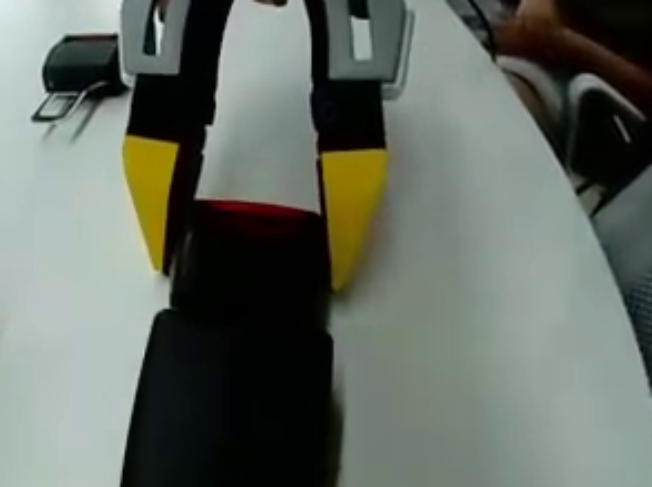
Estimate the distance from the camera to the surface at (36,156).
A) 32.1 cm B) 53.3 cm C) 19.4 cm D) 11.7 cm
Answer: C
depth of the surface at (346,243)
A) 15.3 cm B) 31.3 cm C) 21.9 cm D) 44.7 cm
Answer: A
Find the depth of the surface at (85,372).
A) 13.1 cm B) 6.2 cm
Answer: A
